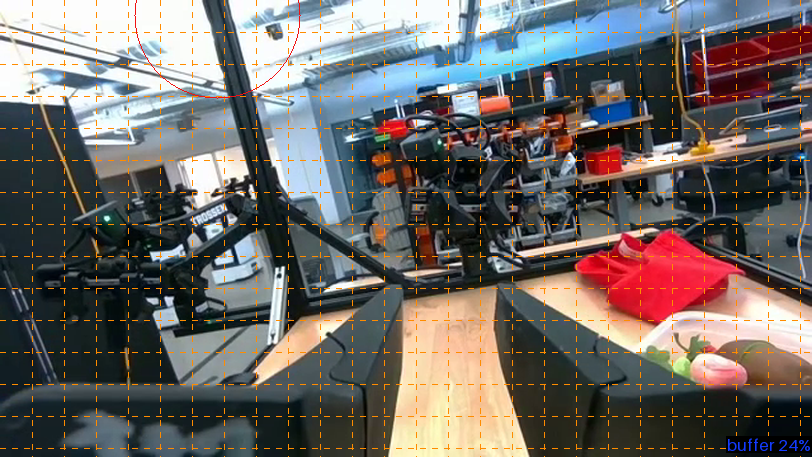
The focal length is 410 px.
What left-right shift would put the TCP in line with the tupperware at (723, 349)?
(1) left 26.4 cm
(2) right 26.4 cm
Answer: (2) right 26.4 cm
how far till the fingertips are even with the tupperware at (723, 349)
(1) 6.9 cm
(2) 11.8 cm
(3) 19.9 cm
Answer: (3) 19.9 cm
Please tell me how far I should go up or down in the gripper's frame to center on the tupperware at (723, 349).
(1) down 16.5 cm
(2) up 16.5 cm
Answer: (1) down 16.5 cm
